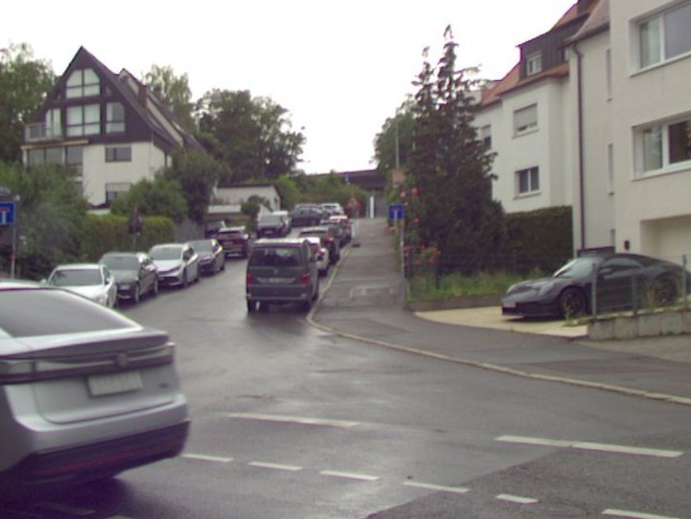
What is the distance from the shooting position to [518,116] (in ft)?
156

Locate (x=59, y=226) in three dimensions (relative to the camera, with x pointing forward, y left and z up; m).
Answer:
(26.83, 8.11, 0.90)

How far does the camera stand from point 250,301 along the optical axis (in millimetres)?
27294

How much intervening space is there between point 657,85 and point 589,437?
21.7 m

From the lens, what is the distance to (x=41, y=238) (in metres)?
26.5

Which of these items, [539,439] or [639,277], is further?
[639,277]

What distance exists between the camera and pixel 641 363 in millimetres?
15753

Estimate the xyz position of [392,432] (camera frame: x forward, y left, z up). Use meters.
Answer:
(9.16, -0.41, -1.57)

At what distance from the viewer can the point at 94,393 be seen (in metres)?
4.90

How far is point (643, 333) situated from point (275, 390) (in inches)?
545

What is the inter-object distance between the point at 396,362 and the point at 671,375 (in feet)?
14.2

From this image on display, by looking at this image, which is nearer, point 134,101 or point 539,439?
point 539,439

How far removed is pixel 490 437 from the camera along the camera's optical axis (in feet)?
29.7

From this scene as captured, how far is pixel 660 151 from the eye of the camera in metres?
30.3

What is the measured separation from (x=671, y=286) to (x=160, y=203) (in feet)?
97.0

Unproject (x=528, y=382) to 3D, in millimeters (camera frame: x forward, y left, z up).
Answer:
(12927, -2318, -1553)

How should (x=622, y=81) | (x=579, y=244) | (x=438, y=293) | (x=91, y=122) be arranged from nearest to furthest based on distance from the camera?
(x=438, y=293) → (x=622, y=81) → (x=579, y=244) → (x=91, y=122)

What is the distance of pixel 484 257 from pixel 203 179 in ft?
84.1

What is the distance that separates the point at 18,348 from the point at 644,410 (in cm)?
712

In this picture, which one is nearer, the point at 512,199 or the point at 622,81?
the point at 622,81

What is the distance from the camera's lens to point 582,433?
9.01 meters

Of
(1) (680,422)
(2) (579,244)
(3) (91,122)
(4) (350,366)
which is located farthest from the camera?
(3) (91,122)

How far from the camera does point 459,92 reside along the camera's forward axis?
33.1m
